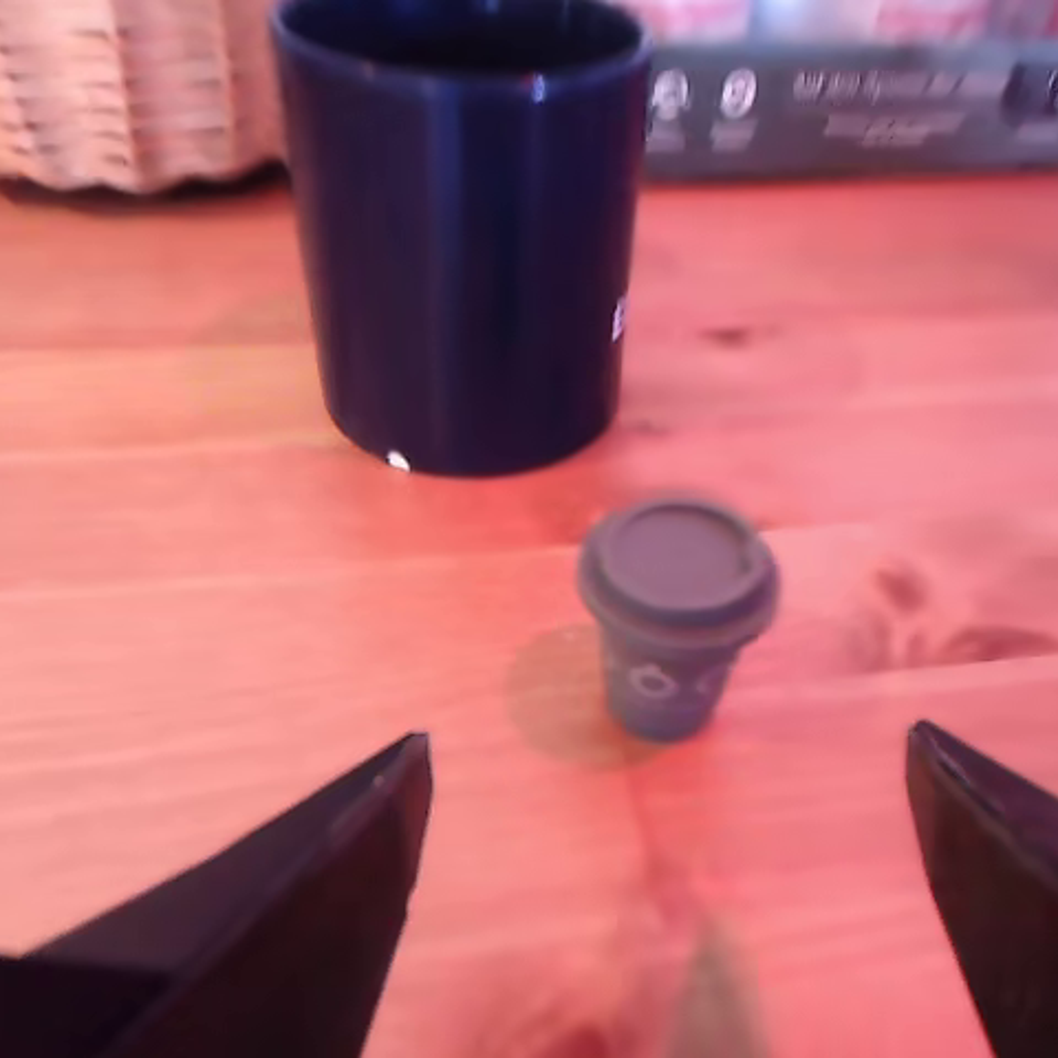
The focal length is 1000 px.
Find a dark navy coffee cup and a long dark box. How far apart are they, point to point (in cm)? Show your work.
Dark navy coffee cup: pixel (463, 241), depth ≈ 20.7 cm
Long dark box: pixel (907, 111), depth ≈ 39.0 cm
Difference across the image ≈ 17.7 cm
Depth difference = 39.0 − 20.7 = 18.3 cm
Total distance = √(difference across the image² + depth difference²) = √(17.7² + 18.3²) = 25.5 cm
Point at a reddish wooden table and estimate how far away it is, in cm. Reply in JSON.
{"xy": [1056, 397], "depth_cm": 29.7}
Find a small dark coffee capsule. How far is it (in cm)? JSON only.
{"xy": [675, 613], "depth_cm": 16.5}
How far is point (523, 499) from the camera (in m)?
0.245
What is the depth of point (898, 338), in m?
0.317
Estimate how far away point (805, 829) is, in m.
0.183
